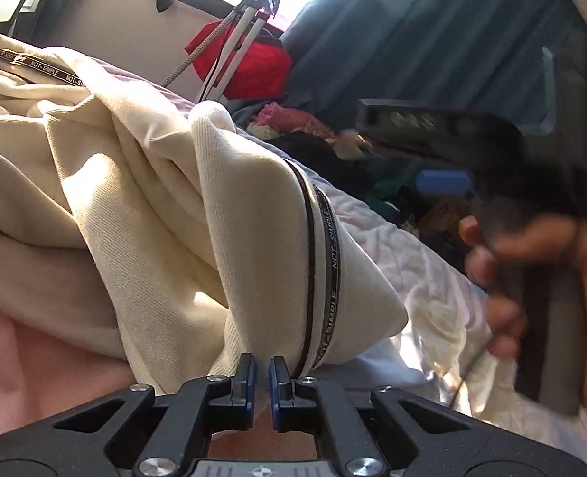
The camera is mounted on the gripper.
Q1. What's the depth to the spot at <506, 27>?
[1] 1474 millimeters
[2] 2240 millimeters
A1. 1

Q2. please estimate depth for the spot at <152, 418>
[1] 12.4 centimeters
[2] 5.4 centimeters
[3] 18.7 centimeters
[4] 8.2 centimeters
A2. 4

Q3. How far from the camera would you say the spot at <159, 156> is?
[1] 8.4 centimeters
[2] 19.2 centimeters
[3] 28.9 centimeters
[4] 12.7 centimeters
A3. 2

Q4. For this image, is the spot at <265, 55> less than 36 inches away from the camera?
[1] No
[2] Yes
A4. 1

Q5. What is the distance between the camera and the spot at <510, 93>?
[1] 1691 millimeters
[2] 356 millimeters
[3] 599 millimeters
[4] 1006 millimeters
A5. 1

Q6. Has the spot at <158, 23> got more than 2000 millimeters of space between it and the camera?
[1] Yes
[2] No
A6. 2

